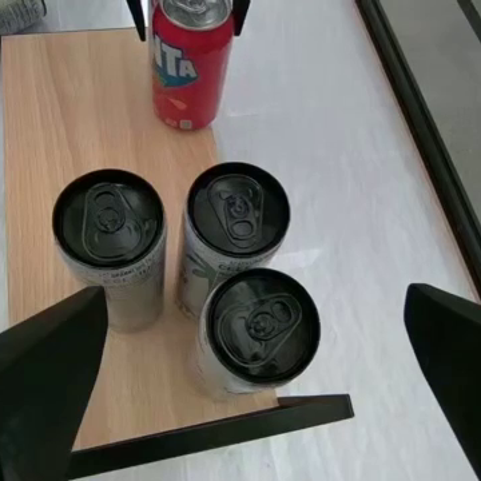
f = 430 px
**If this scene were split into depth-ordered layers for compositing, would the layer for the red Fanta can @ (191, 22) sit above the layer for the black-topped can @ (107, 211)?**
no

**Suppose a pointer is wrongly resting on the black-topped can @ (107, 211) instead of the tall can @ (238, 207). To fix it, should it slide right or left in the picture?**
right

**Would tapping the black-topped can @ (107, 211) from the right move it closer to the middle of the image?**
no

